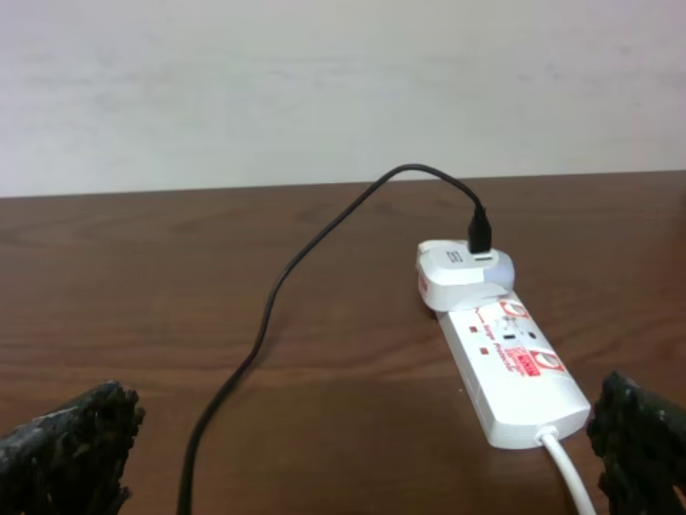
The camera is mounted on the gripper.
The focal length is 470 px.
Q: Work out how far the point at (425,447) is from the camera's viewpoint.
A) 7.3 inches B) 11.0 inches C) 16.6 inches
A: B)
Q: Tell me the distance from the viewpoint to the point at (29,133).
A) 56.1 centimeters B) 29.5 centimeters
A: A)
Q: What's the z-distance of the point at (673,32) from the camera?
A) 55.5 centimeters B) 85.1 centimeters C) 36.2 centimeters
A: A)
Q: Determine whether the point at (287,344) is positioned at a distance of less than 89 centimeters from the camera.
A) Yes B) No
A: A)
